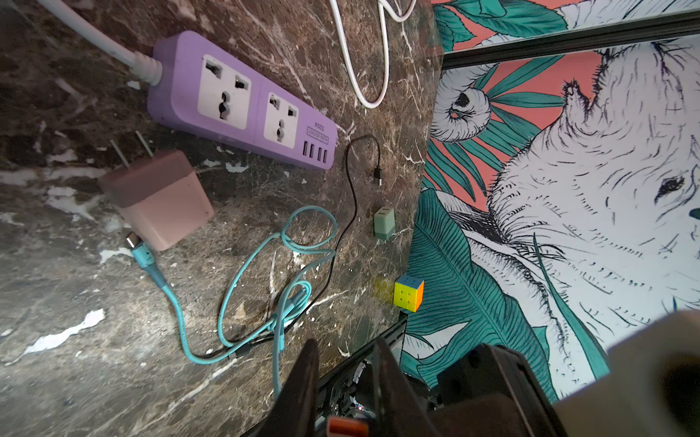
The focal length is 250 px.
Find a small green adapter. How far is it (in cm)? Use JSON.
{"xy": [383, 223], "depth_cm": 43.8}
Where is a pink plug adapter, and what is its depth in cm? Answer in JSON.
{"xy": [159, 197], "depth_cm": 14.1}
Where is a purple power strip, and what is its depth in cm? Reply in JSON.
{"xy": [242, 102], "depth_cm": 17.1}
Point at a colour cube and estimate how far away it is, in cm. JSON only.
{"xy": [407, 292], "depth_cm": 58.1}
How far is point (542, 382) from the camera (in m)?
0.56
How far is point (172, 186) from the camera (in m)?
0.14
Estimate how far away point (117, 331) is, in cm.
15.4
